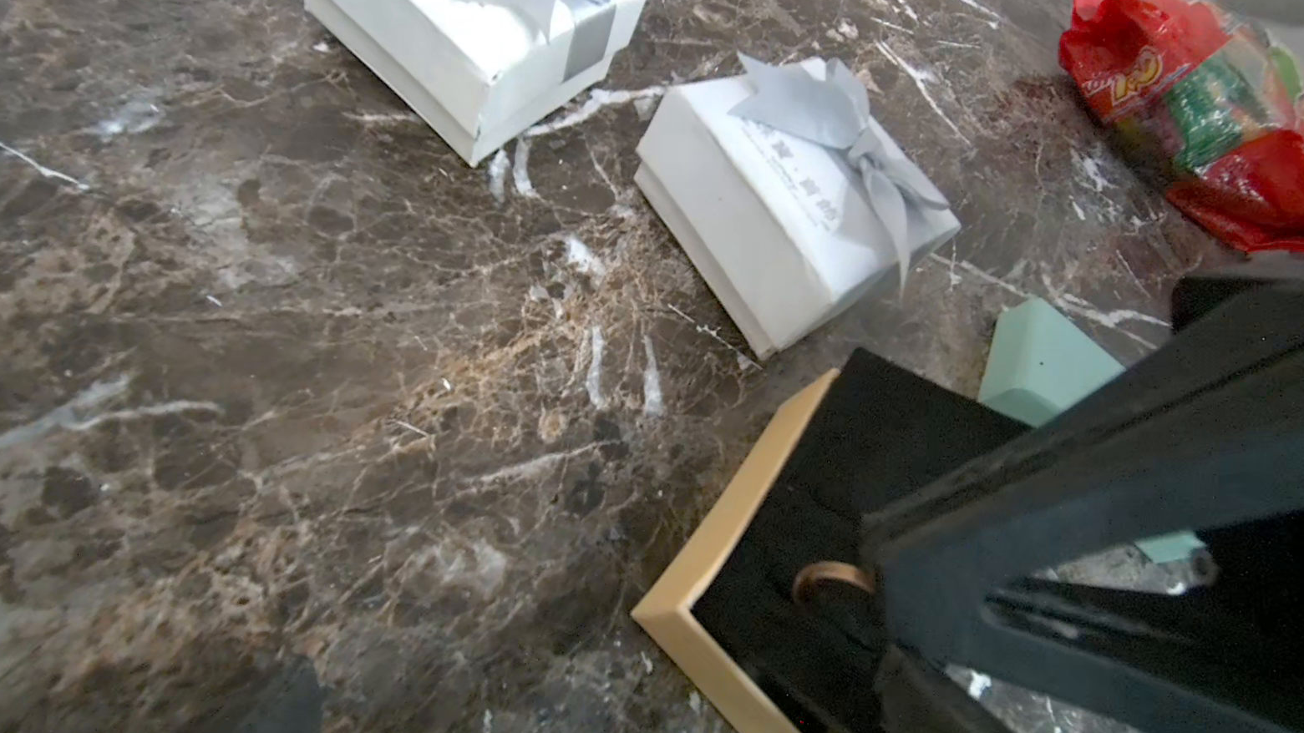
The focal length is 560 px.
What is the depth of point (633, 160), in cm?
19.6
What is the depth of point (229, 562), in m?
0.111
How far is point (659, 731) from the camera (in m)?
0.123
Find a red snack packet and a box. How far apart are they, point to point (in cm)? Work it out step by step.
Red snack packet: pixel (1248, 137), depth ≈ 30.3 cm
Box: pixel (768, 217), depth ≈ 15.1 cm
Offset in the image plane ≈ 31.5 cm
Depth offset = 30.3 − 15.1 = 15.2 cm
Total distance = √(offset in the image plane² + depth offset²) = √(31.5² + 15.2²) = 35.0 cm
